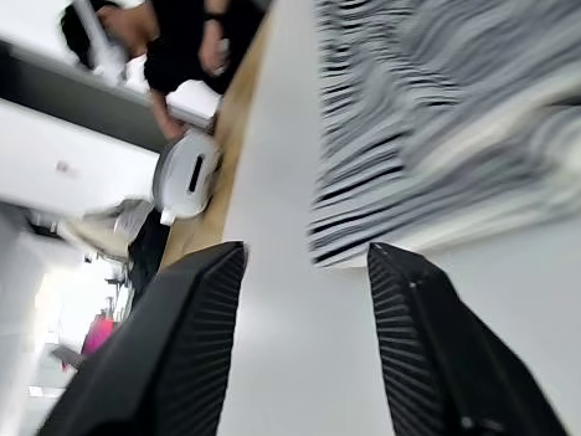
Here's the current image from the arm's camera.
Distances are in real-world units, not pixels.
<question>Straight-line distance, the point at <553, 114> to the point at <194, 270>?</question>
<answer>around 14.6 cm</answer>
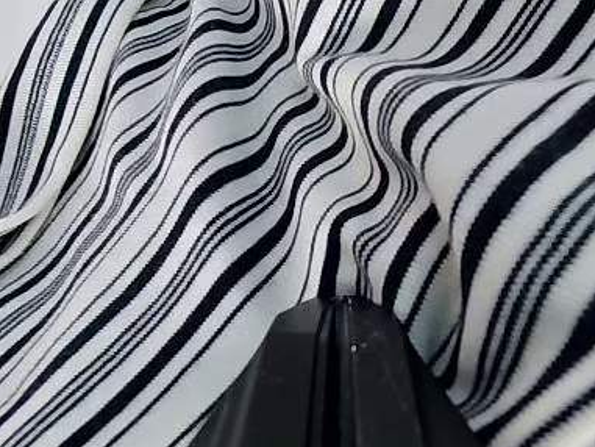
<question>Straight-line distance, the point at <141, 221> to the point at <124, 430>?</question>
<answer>around 5.3 cm</answer>
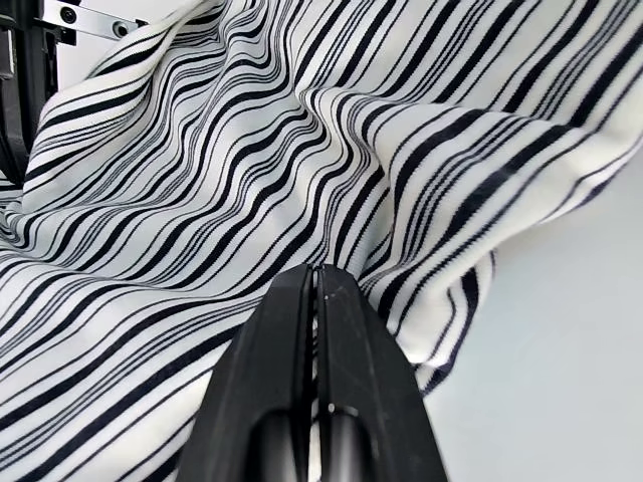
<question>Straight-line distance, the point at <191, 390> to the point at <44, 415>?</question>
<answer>around 4.6 cm</answer>
